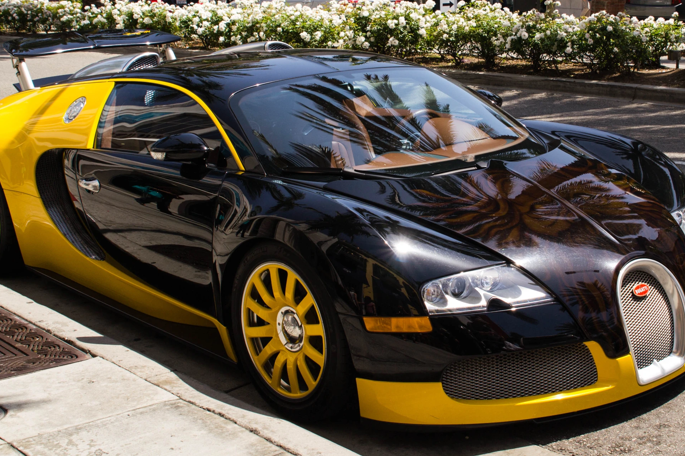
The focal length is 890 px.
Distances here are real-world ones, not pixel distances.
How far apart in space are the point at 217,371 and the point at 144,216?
2.62 ft

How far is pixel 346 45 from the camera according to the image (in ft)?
52.7

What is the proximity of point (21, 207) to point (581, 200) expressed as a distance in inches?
121

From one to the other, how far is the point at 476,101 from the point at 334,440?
2.05 m

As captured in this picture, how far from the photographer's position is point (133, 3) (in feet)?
80.6

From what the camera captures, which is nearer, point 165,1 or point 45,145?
point 45,145

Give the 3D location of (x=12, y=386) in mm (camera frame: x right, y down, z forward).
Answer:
(-1365, 656, 3711)

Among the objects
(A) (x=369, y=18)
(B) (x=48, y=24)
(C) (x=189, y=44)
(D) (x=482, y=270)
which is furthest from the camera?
(B) (x=48, y=24)

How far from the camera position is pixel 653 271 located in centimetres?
325

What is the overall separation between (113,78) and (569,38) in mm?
10143

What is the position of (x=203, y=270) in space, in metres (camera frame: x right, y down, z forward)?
(-0.59, 0.18, 3.82)

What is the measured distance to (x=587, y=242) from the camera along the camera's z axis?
127 inches

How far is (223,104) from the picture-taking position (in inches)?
156

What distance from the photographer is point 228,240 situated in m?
3.61

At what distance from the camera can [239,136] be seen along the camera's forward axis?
384cm

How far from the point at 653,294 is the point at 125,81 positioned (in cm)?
282

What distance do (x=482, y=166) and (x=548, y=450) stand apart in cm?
125

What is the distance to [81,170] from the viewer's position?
179 inches

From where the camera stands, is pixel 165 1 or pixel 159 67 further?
pixel 165 1

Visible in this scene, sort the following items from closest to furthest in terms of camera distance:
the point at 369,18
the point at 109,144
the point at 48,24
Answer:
the point at 109,144
the point at 369,18
the point at 48,24

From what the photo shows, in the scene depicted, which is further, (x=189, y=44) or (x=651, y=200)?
(x=189, y=44)

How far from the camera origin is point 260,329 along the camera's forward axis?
11.5ft

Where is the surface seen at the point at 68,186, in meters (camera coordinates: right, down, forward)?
(-1.43, -0.22, 4.66)
